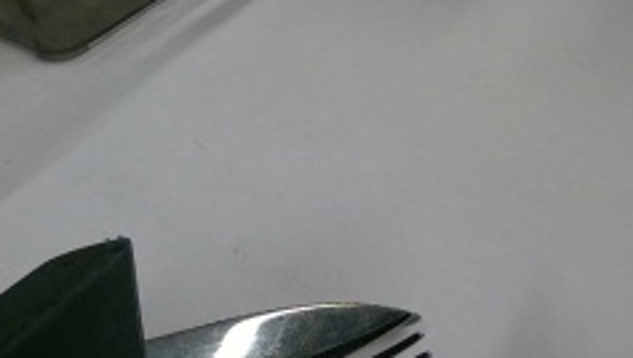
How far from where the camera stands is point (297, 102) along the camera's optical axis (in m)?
0.210

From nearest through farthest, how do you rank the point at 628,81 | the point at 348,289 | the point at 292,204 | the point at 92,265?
the point at 92,265 < the point at 348,289 < the point at 292,204 < the point at 628,81

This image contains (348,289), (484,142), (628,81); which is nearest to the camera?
(348,289)

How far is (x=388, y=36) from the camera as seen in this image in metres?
0.241

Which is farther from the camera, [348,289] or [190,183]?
[190,183]

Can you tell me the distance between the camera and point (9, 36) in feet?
0.738

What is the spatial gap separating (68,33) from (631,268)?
20.5 centimetres

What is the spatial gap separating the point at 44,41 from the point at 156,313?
0.389 feet

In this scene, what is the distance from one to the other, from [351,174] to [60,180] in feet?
0.290

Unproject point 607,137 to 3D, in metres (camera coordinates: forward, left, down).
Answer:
(0.202, -0.105, -0.015)

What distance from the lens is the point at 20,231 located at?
169mm

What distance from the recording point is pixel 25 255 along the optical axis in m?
0.164

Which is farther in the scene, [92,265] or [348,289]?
[348,289]

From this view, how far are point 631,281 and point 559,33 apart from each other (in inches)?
5.07

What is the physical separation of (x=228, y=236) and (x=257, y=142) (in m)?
0.039

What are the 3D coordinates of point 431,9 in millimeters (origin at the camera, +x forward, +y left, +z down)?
(256, -51, -74)

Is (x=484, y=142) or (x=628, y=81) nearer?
(x=484, y=142)

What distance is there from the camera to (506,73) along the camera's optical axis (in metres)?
0.226

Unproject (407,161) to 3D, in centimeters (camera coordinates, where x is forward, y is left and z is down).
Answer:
(19.1, -3.0, -0.6)

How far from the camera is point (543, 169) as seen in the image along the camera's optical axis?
19.0 centimetres

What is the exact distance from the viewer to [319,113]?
20.7cm

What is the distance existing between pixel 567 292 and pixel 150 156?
13.4 cm

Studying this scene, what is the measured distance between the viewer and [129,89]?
0.213 meters
